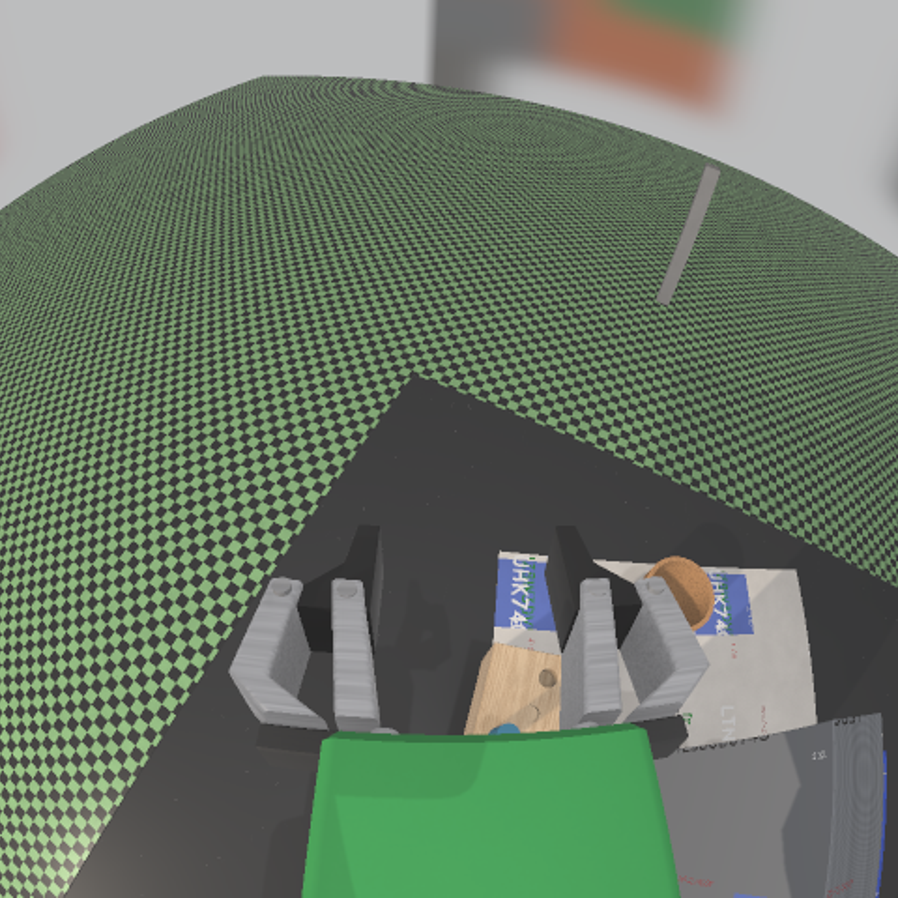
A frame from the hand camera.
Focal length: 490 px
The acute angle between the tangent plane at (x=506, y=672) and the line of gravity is 90°.
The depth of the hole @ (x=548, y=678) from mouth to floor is 1.0 cm.
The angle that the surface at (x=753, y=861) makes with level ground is 79°.
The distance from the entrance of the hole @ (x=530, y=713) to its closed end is 0.3 cm.
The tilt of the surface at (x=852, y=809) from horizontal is 11°.
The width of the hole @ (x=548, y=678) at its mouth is 1.3 cm.
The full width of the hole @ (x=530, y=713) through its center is 1.2 cm.
